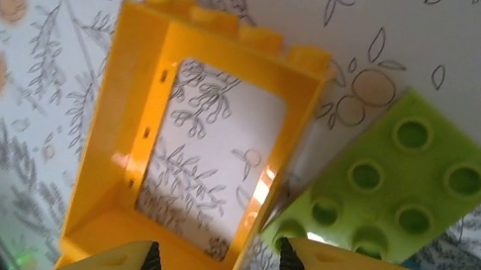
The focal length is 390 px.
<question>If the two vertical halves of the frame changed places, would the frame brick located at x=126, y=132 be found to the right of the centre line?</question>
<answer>yes</answer>
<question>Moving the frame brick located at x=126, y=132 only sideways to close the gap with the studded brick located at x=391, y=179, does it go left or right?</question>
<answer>right</answer>
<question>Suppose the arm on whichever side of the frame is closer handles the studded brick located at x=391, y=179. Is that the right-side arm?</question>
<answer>yes</answer>
